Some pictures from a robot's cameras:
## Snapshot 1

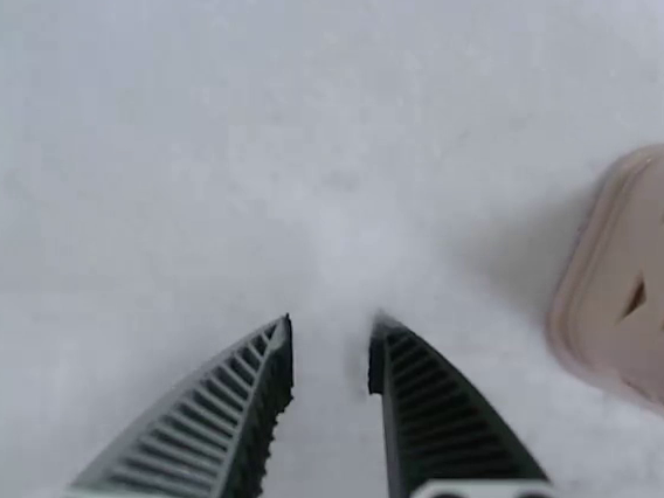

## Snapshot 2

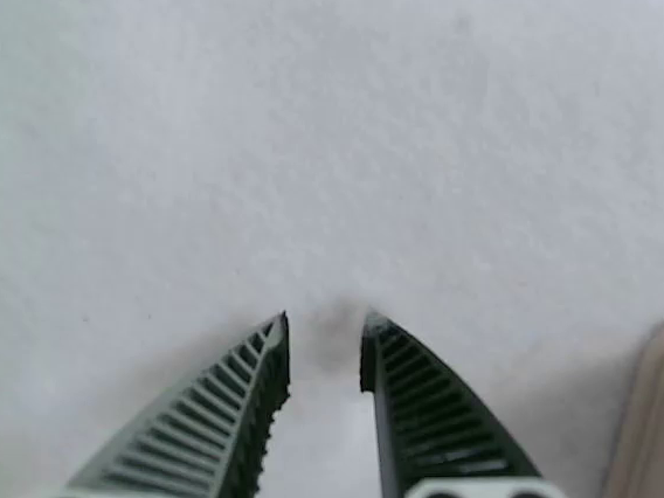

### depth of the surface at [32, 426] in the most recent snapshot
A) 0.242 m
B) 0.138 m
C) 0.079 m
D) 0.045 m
B

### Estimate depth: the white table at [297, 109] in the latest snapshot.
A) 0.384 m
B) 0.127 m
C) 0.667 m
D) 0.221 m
B

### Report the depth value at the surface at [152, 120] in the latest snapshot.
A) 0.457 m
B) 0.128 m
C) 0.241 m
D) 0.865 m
B

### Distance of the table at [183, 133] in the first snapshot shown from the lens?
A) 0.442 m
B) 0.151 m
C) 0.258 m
B

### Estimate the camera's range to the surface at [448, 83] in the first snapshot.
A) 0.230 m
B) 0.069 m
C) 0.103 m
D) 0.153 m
D

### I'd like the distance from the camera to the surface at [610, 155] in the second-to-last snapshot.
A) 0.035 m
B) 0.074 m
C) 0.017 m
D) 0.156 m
D

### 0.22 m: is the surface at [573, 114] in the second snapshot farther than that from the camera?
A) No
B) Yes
A

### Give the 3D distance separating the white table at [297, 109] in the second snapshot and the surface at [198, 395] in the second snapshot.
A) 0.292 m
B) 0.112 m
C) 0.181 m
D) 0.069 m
D

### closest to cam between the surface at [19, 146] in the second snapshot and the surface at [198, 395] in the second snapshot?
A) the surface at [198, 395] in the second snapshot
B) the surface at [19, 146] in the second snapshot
A

